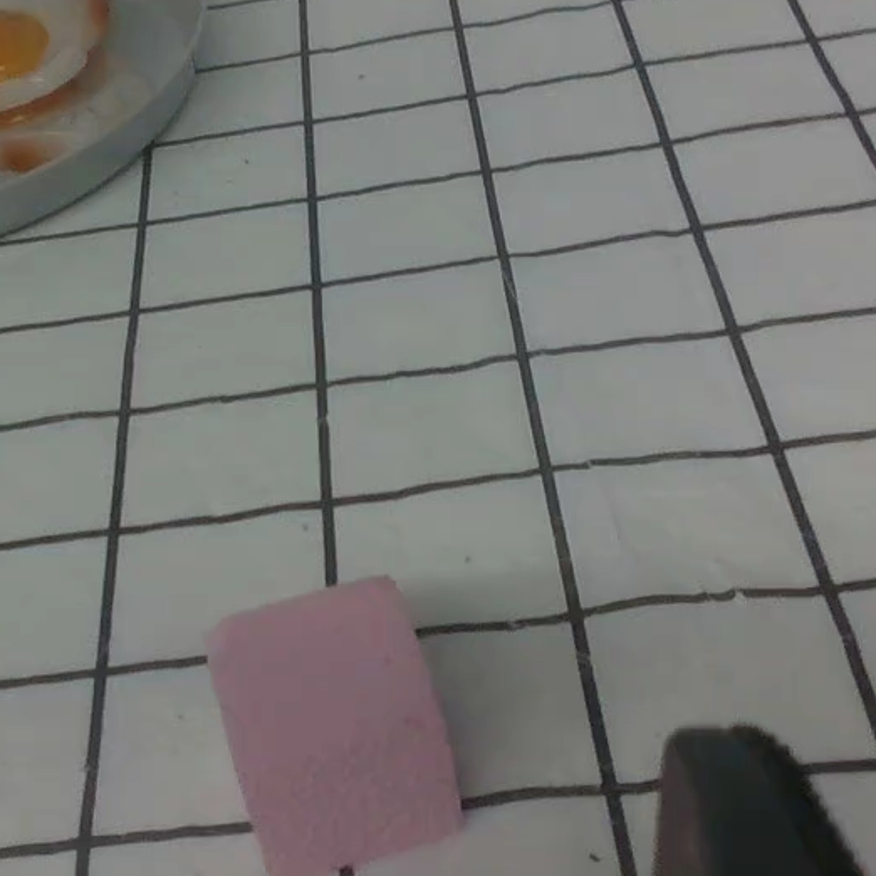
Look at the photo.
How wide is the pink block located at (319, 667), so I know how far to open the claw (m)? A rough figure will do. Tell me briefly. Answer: Around 0.03 meters across.
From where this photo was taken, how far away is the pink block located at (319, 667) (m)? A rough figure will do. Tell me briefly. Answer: Close to 0.25 meters.
